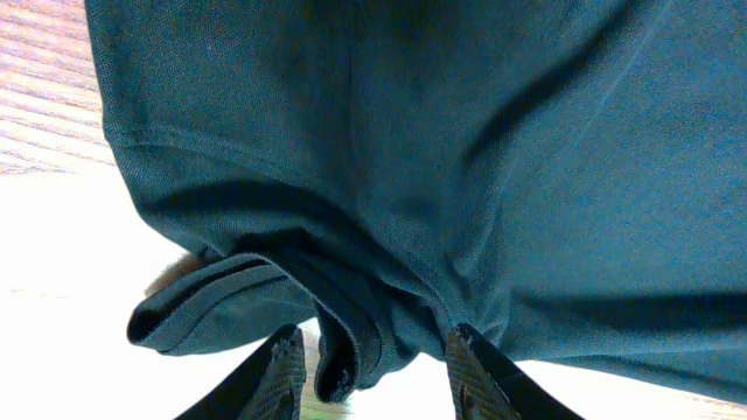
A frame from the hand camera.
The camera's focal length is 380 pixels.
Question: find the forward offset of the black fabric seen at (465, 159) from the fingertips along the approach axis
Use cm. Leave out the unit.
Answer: 8.7

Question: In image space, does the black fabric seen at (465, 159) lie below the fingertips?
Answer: no

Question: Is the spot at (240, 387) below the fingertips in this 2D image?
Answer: yes

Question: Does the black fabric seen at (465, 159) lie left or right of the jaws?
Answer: right

